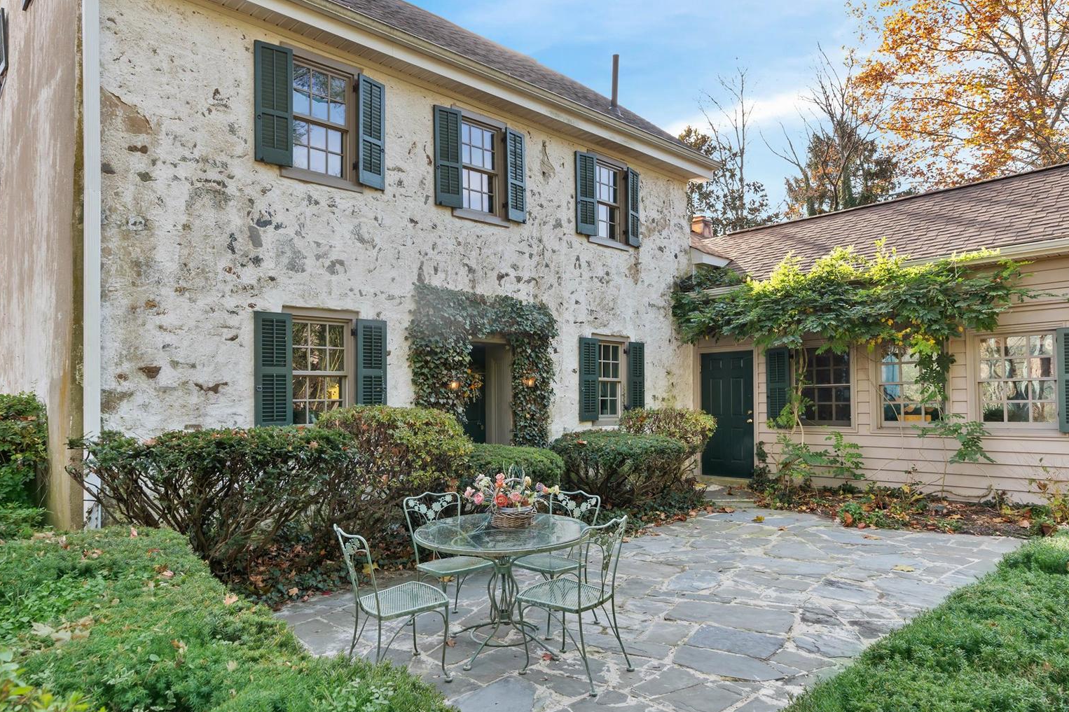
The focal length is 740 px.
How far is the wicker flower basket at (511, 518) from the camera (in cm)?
497.7
